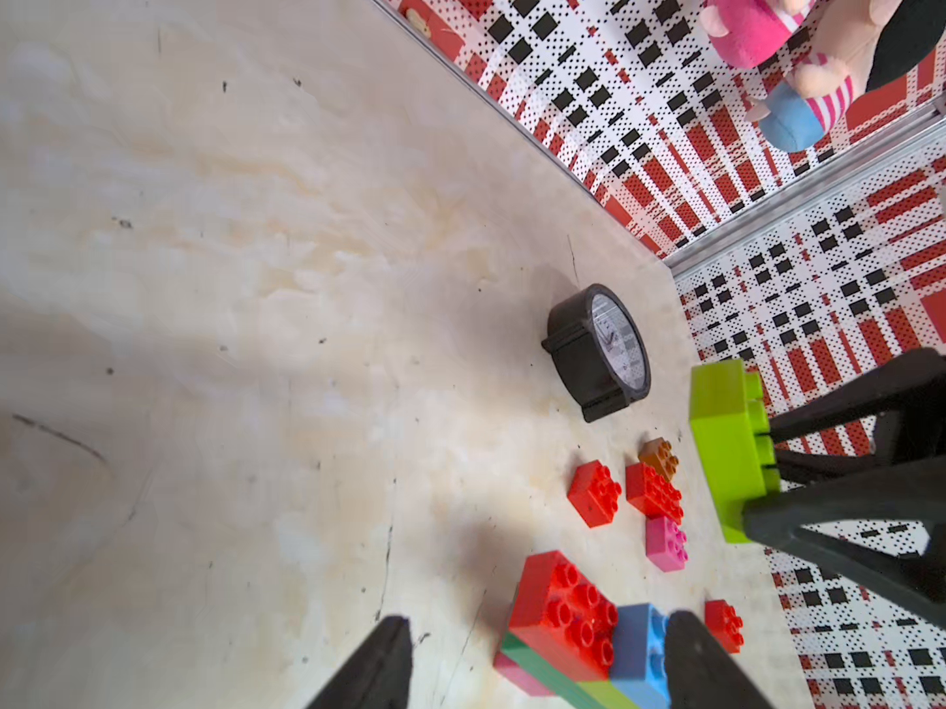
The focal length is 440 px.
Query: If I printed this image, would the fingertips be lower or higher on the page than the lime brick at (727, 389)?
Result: Lower
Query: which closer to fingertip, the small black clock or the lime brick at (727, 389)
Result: The lime brick
